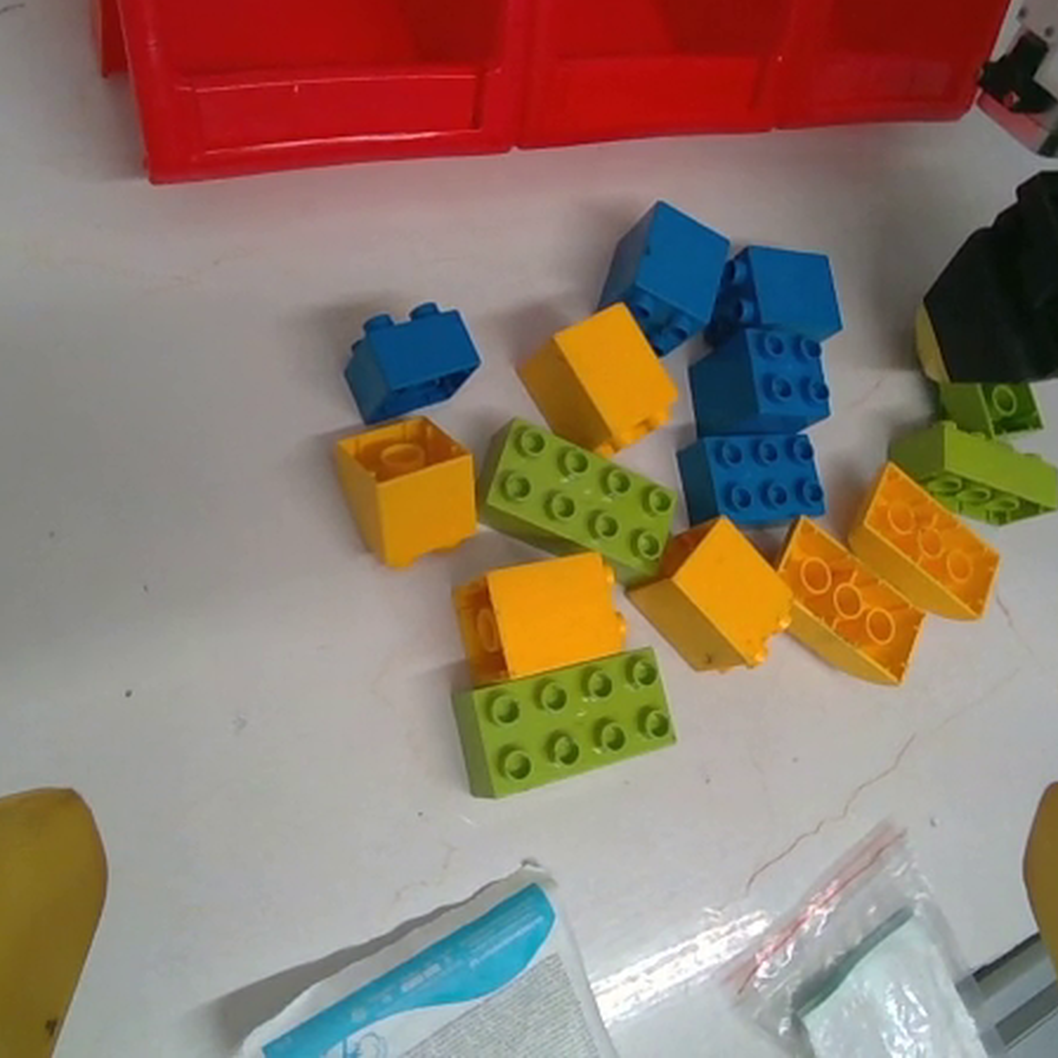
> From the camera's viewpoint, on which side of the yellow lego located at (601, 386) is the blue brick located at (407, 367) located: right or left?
Left.
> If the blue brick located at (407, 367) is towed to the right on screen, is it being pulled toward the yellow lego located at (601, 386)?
Yes.
